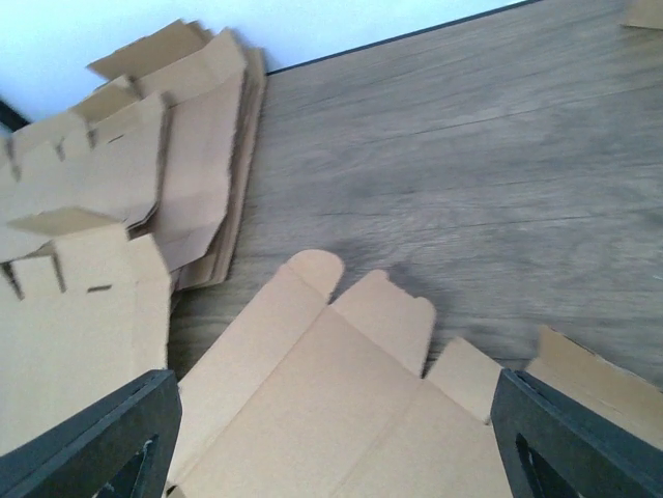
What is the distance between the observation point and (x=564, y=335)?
0.873 ft

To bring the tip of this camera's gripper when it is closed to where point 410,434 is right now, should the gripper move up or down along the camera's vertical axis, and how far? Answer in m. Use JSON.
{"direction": "down", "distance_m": 0.091}

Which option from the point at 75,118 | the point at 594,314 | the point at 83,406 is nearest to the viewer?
the point at 594,314

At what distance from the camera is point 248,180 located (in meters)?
0.471

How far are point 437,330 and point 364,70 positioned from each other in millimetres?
347

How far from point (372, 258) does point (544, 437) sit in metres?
0.283

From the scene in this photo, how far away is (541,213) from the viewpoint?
0.319 metres

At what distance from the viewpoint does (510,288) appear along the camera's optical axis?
0.978ft

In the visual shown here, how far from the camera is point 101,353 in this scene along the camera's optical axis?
1.181 feet

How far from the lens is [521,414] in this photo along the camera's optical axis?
0.267ft

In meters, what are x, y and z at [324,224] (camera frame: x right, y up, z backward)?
(-0.005, 0.024, -0.395)

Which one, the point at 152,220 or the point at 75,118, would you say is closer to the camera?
the point at 152,220

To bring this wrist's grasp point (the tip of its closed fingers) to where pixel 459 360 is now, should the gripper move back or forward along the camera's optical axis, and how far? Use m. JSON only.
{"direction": "forward", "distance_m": 0.190}

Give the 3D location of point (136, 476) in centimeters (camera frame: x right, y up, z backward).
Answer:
(-3.8, -4.5, -8.0)

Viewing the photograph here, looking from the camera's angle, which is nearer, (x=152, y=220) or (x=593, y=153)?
(x=593, y=153)

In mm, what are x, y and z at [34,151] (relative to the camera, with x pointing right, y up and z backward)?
(-459, 151, -622)

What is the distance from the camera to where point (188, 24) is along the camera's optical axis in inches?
21.38

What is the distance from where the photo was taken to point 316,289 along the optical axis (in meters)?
0.336

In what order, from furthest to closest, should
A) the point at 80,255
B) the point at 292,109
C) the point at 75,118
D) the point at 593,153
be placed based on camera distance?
the point at 75,118
the point at 292,109
the point at 80,255
the point at 593,153

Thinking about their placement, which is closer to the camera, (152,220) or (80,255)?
(80,255)

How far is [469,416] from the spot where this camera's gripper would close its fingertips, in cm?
20.7

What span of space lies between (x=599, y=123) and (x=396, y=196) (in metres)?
0.181

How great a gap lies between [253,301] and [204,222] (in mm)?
133

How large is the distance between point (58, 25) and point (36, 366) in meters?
0.478

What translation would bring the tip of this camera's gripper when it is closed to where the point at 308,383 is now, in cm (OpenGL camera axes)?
(-1.8, -7.1, -22.1)

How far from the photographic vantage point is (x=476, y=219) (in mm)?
337
